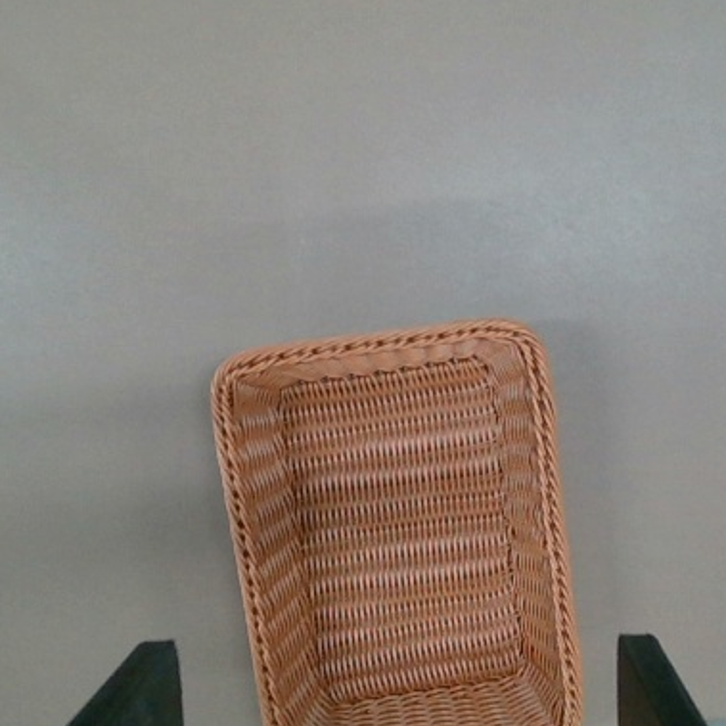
Question: what's the forward distance to the basket at pixel x=387, y=458 from the fingertips along the tool axis
No need to be exact.
Answer: 17 inches

Question: In this wrist-cam shot, is the basket at pixel x=387, y=458 right of the fingers?
Answer: no

